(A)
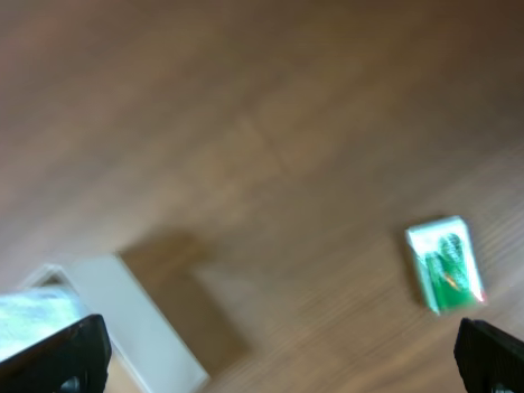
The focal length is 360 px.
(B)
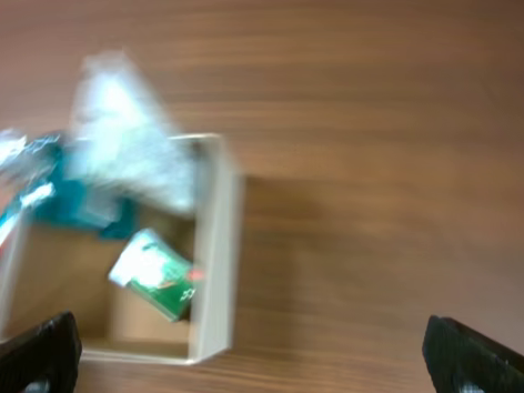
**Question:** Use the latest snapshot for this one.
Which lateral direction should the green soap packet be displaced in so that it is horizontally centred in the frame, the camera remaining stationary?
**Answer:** right

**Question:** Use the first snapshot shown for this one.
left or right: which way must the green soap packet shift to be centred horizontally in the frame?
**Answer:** left

